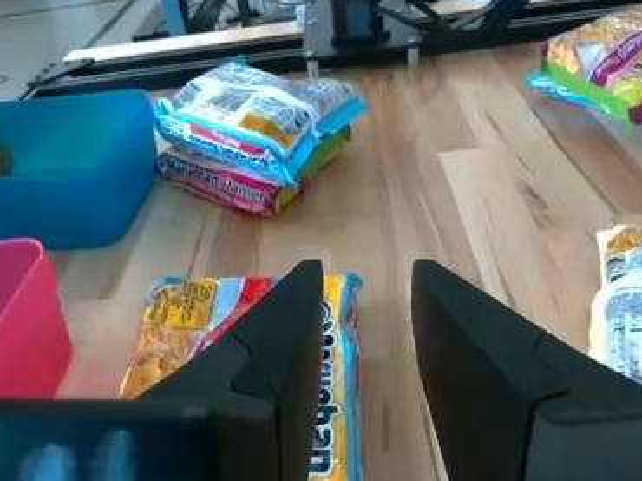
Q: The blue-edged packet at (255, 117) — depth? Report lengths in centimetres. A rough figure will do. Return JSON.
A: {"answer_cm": 39}
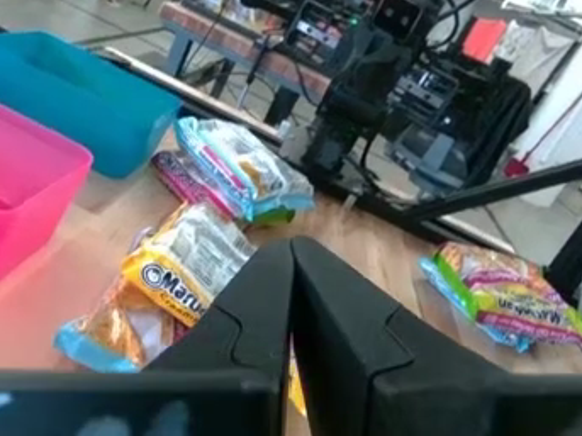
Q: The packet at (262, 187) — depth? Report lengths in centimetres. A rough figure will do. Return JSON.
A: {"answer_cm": 51}
